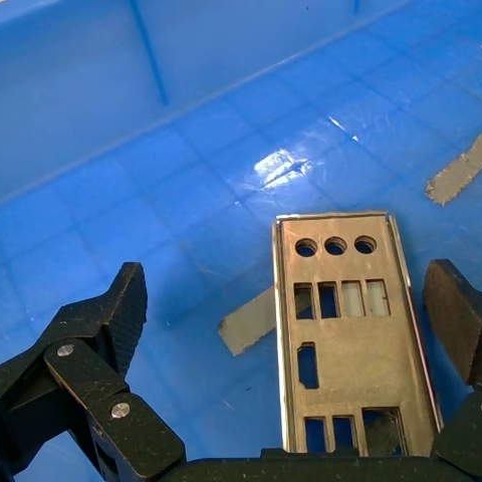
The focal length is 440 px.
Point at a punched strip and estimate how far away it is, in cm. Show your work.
Position in the image: (348, 341)
Edge pixels: (277, 339), (418, 331)
Span in the image = sqrt((418 - 277)^2 + (339 - 331)^2) = 141 px
Actual span ≈ 5.0 cm
Depth = focal length * actual span / span in the image = 440 * 5.0 / 141 = 15.6 cm
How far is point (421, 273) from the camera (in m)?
0.171
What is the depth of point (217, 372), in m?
0.157
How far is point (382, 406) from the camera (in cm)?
14.3
